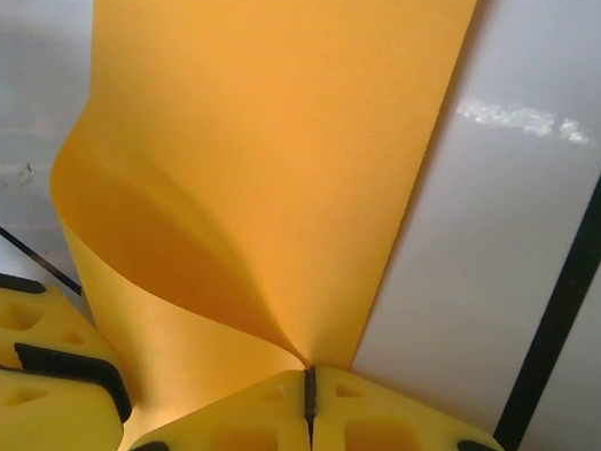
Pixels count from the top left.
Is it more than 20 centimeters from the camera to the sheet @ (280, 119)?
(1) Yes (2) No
(2)
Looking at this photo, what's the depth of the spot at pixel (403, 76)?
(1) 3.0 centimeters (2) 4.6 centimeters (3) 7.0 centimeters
(3)
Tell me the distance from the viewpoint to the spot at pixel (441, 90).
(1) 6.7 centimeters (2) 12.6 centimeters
(1)
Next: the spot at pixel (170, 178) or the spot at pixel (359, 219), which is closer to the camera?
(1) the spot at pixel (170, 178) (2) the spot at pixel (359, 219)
(2)
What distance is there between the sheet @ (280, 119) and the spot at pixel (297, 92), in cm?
0.6 centimeters.
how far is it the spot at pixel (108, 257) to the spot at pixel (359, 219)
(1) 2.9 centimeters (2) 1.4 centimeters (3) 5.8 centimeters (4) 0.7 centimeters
(3)
